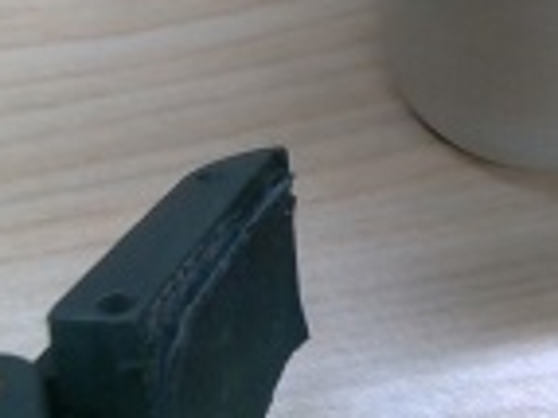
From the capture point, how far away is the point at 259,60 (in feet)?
0.577

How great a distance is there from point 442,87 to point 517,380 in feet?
0.173

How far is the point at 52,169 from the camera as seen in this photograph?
0.552 feet

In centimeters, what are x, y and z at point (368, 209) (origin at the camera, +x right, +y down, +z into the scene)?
(1.7, 0.0, 16.0)

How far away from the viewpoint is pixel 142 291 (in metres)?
0.074

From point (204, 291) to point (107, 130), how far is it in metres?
0.097

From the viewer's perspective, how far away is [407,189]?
161 millimetres

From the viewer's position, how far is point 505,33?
0.121 metres

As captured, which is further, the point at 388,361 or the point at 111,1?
the point at 111,1

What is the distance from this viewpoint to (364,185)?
16.2 centimetres

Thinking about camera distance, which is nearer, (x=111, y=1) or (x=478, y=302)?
(x=478, y=302)

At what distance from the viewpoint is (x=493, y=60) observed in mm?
129

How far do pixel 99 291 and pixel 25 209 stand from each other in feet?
0.309

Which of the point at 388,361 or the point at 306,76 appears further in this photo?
the point at 306,76

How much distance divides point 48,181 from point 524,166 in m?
0.087

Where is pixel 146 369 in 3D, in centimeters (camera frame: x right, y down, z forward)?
(-1.0, 1.2, 7.1)

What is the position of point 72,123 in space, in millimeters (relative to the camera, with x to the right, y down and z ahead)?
(-37, -16, 172)

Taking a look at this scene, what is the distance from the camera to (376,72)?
173 millimetres

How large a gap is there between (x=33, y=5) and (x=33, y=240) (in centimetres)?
5.2

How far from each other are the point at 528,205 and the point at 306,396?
0.176 feet

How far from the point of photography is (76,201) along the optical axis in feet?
0.541
